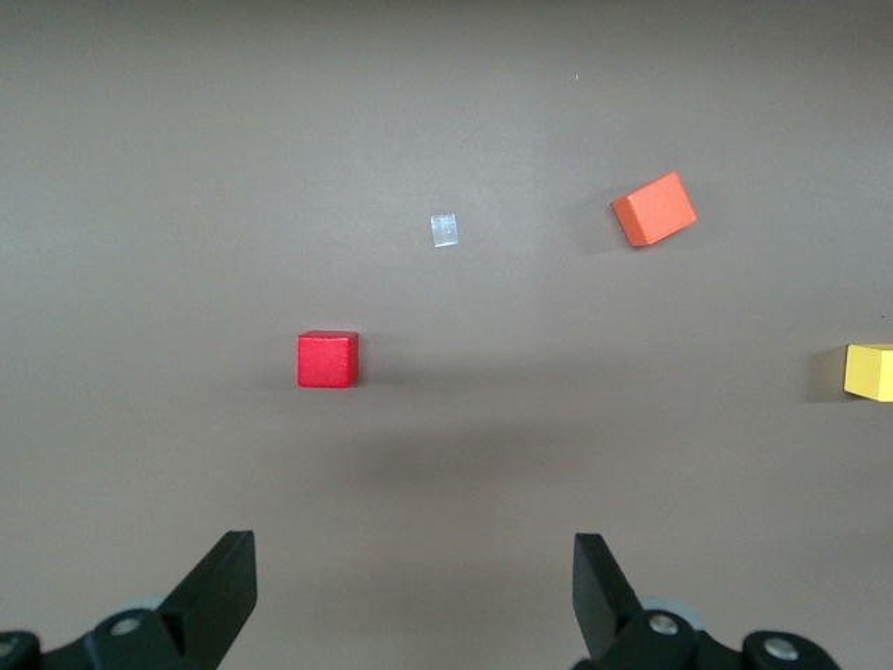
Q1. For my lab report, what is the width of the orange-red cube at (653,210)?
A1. 6.3 cm

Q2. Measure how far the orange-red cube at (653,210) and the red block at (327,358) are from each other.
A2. 32.1 cm

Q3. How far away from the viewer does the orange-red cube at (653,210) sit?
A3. 47.8 cm

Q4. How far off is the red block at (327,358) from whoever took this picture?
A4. 49.3 cm

